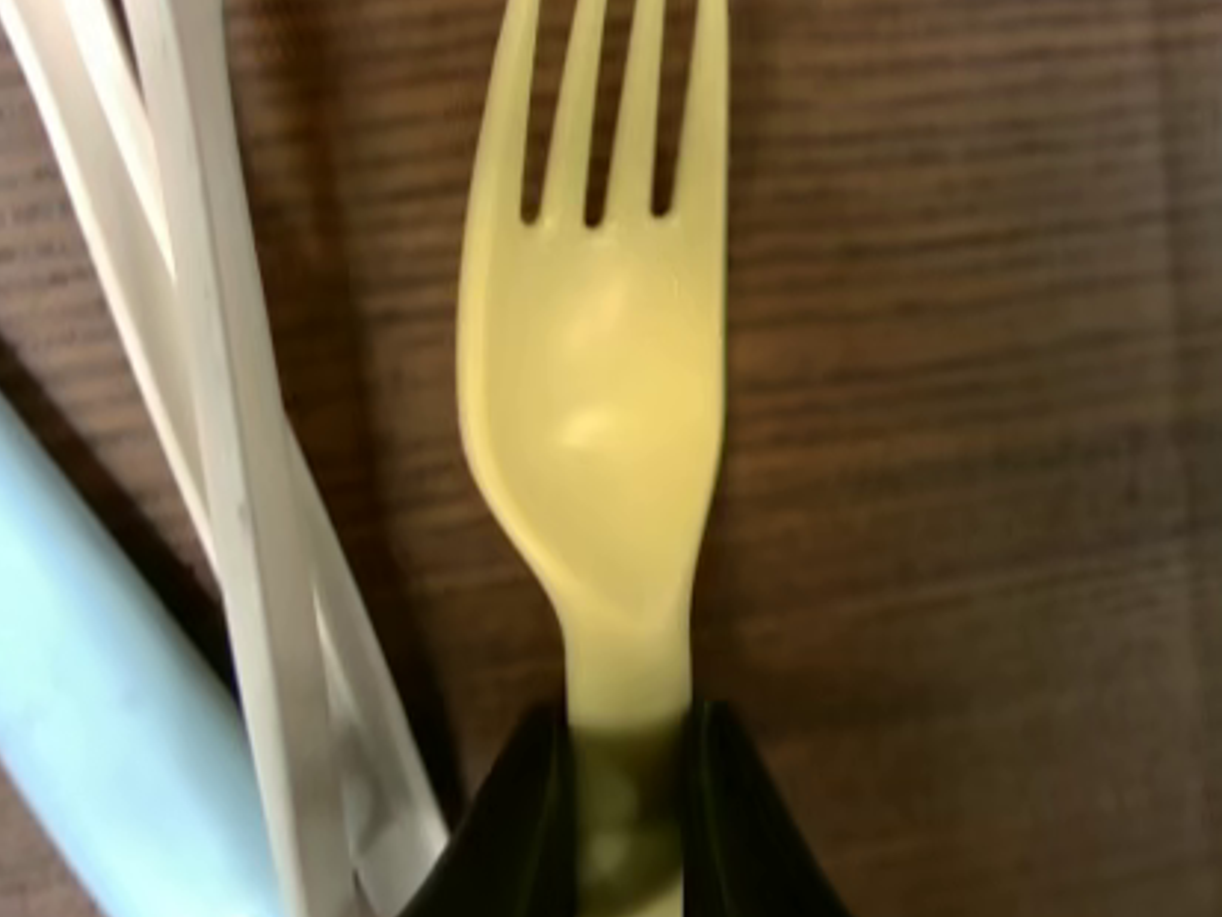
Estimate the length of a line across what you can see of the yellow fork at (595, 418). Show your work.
True span ~ 2.4 cm
Opposite edges: (464, 417), (721, 420)
Apparent span = sqrt((721 - 464)**2 + (420 - 417)**2) = 257 px
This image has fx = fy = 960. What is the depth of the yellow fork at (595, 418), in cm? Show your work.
Distance = focal length * true span / apparent span = 960 * 2.4 / 257 = 9.0 cm
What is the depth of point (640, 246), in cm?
8.9
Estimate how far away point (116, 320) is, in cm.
8.7
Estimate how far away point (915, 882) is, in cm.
11.3
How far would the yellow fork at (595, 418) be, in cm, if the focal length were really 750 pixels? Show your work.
Distance = focal length * true span / apparent span = 750 * 2.4 / 257 = 7.0 cm
